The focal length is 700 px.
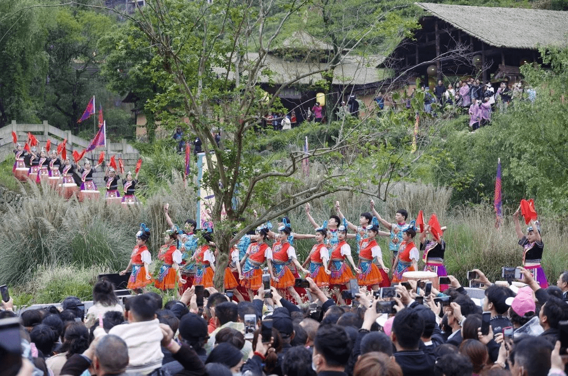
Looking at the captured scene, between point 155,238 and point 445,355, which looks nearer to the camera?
point 445,355

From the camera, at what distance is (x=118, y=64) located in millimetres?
30703

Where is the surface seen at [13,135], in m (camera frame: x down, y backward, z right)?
(-2.03, -26.92, -10.44)

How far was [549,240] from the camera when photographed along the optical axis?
13.4 m

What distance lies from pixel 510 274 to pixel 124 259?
9.71 meters

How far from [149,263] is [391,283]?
4.46m

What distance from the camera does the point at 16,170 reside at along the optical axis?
23812 mm

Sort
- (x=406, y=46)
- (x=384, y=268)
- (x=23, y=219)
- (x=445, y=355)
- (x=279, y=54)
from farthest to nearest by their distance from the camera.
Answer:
(x=406, y=46) > (x=279, y=54) > (x=23, y=219) > (x=384, y=268) > (x=445, y=355)

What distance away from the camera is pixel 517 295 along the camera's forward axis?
18.7 ft

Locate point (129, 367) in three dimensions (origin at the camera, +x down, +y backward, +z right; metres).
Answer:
(1.08, -4.18, -0.92)

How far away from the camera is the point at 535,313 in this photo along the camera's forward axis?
19.3 feet

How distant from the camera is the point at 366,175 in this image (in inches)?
325

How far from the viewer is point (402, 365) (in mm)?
4246

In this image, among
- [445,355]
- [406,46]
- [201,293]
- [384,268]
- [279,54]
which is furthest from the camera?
[406,46]

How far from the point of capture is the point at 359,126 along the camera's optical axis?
315 inches

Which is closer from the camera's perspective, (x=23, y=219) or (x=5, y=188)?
(x=23, y=219)

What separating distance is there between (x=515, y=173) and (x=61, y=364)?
1246 centimetres

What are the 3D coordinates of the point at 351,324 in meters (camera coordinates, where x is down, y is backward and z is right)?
(1.03, -5.26, 0.51)

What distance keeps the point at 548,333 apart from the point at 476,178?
1365cm

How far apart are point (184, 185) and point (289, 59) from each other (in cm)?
760

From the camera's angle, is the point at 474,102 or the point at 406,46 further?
the point at 406,46

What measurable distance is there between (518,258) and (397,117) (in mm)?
6917

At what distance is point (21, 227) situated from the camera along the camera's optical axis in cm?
1495
